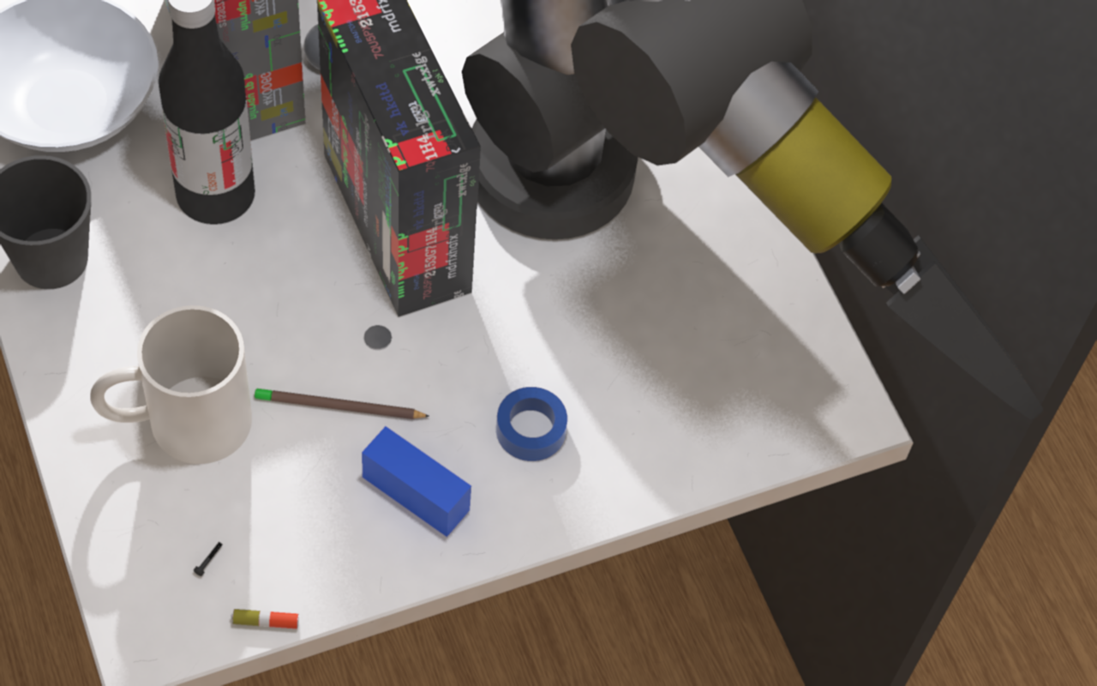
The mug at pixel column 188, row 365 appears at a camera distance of 5.0 feet.
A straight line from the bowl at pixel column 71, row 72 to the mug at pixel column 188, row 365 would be 1.0 feet long.
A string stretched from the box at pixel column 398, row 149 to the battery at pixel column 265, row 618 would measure 1.1 feet.
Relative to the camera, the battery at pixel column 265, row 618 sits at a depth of 4.7 feet.
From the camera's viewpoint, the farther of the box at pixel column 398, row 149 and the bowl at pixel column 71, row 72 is the bowl.
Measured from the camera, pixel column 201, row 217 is 5.3 feet away.
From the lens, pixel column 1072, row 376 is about 5.0 feet away.
